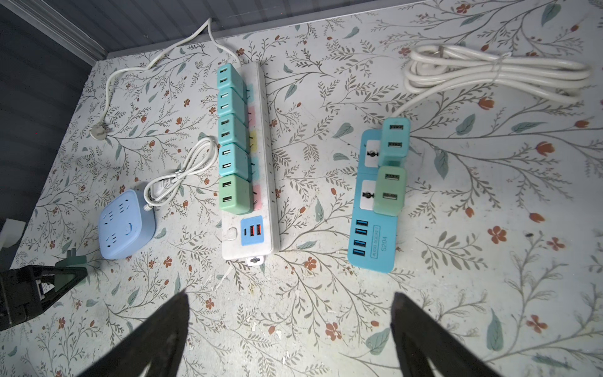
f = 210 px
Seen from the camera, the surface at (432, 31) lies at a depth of 0.310 metres.
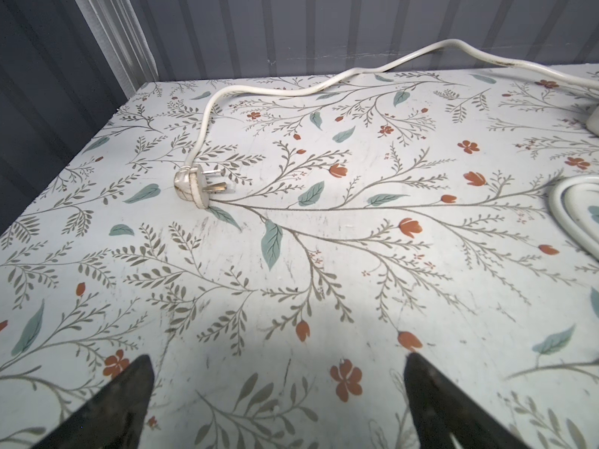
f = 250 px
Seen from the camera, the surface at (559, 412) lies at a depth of 0.123 metres.
